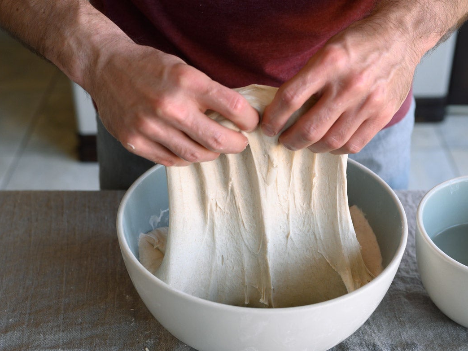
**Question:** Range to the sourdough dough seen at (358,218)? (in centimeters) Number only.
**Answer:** 76.1

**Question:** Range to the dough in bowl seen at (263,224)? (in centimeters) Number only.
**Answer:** 69.3

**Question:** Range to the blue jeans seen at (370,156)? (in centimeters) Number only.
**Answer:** 95.9

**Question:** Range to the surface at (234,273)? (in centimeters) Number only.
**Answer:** 70.3

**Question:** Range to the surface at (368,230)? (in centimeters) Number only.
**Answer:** 74.7

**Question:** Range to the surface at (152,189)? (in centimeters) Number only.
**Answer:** 75.8

